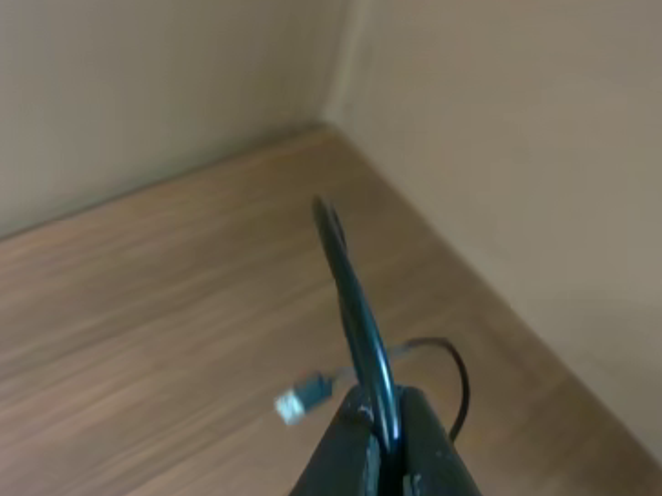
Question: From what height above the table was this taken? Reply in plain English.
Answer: The camera is at 0.475 metres.

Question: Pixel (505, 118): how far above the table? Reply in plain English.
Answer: It's 0.160 metres up.

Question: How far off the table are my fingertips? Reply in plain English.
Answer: I'd estimate 0.385 metres.

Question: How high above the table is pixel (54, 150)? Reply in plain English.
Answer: It's 0.071 metres up.

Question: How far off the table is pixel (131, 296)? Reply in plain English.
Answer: It's 0.000 metres up.

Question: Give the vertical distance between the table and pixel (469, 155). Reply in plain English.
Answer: Its height is 0.100 metres.

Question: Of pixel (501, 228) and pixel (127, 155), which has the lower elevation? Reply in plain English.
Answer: It's pixel (127, 155).

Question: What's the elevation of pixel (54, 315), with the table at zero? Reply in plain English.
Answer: Its height is 0.000 metres.

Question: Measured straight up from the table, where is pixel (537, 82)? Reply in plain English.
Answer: It's 0.209 metres up.

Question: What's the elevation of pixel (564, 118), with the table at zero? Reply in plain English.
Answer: Its height is 0.199 metres.

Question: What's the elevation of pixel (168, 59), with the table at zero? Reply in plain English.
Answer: Its height is 0.135 metres.

